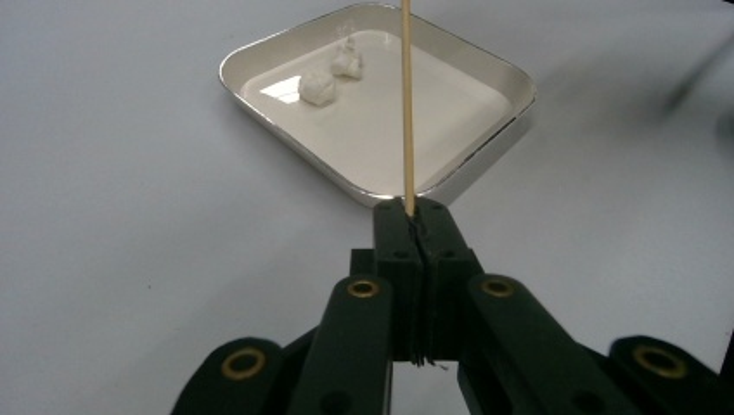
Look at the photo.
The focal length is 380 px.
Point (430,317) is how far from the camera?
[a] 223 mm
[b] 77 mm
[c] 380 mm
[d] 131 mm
b
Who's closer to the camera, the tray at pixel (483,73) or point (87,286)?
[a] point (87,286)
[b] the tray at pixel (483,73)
a
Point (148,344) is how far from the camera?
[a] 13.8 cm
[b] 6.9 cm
a
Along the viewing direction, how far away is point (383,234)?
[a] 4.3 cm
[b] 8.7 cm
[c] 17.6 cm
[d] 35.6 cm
b
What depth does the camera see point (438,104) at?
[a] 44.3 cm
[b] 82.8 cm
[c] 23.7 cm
c
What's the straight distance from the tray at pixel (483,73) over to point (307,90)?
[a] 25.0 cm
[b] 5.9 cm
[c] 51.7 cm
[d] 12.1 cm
d
